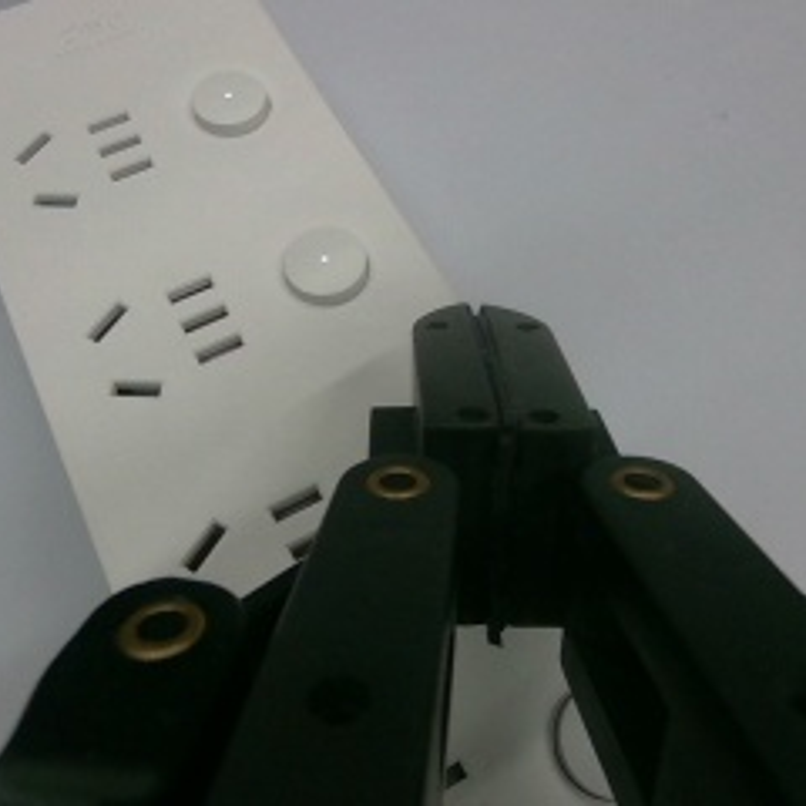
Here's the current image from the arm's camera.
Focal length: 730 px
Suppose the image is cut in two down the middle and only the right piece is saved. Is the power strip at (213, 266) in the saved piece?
no

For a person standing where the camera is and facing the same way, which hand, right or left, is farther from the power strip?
right

